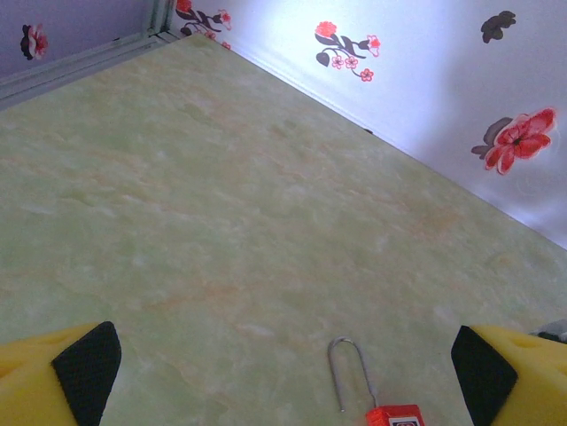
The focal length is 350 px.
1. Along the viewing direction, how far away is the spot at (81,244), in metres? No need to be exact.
That's 0.27 metres.
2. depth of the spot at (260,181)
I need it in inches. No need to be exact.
Close to 16 inches.
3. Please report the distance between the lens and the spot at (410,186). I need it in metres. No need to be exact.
It's 0.54 metres away.
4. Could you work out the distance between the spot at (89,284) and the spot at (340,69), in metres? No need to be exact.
roughly 0.48 metres
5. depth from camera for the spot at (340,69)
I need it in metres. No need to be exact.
I'd say 0.56 metres.
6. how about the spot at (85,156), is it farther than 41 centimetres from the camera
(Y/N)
N
